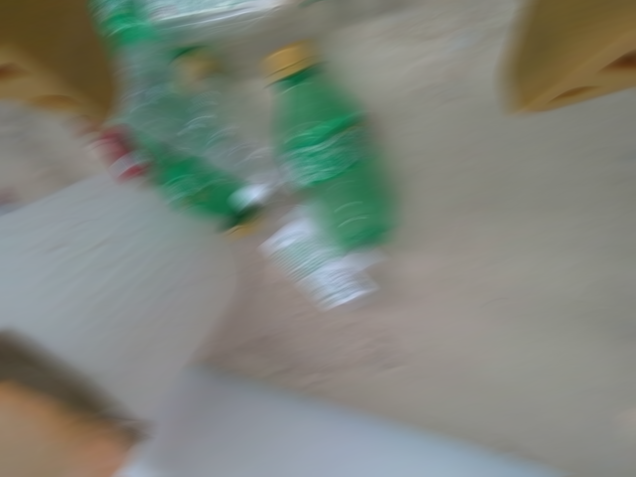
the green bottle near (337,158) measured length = 15.6 cm.
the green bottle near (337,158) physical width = 5.8 cm.
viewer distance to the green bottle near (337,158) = 26.9 cm.
